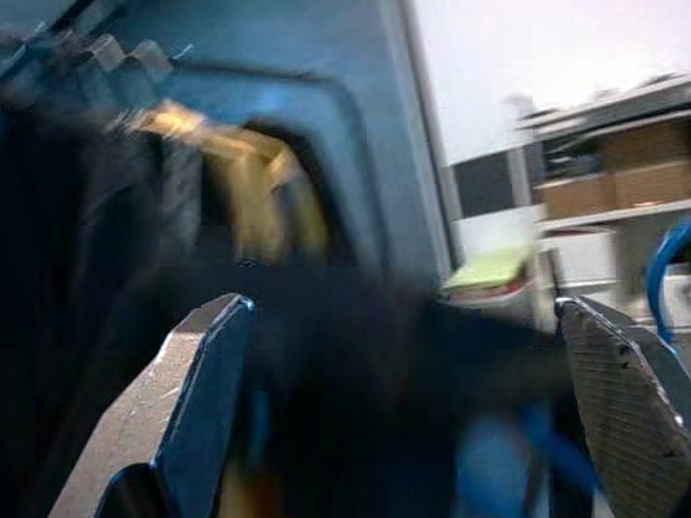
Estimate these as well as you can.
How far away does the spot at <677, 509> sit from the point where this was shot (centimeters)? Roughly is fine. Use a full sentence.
The camera is separated from the spot at <677, 509> by 7 centimeters.
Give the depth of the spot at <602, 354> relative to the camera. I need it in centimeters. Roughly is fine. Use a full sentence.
The spot at <602, 354> is at a depth of 9 centimeters.
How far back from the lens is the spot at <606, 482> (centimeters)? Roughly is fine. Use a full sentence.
Relative to the camera, the spot at <606, 482> sits at a depth of 9 centimeters.
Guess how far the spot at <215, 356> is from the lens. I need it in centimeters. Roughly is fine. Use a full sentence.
The spot at <215, 356> sits 9 centimeters from the camera.
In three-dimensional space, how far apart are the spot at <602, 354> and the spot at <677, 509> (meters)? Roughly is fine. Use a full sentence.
The Euclidean distance from the spot at <602, 354> to the spot at <677, 509> measures 0.03 meters.
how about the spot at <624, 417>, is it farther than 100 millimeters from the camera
nope
